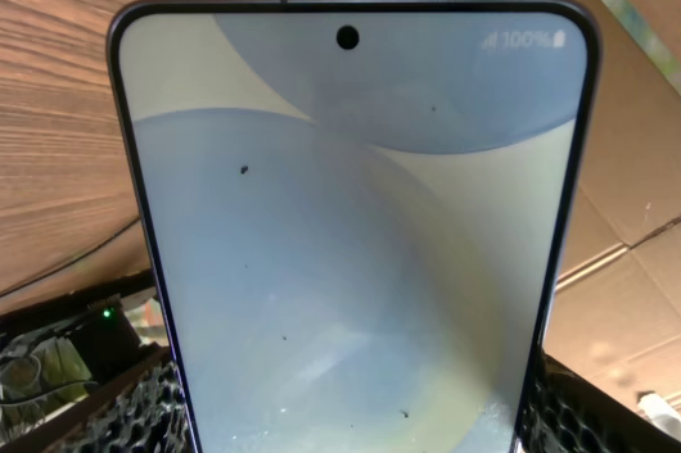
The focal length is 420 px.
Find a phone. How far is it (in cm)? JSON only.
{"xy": [353, 130], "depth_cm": 6.8}
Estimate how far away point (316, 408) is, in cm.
9.0
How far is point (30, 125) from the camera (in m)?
0.232
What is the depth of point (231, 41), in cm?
6.3
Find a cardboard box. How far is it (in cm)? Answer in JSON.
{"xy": [662, 318], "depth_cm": 78.6}
